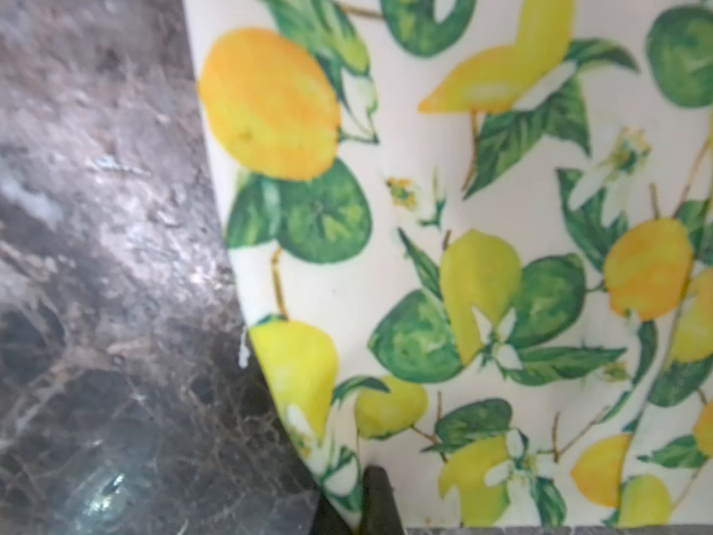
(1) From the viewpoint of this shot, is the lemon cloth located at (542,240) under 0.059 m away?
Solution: Nope
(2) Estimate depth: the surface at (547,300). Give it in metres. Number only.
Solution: 0.089
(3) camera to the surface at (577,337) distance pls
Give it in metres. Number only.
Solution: 0.092
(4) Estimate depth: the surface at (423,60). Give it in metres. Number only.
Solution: 0.073
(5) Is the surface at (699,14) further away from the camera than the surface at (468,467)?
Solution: Nope
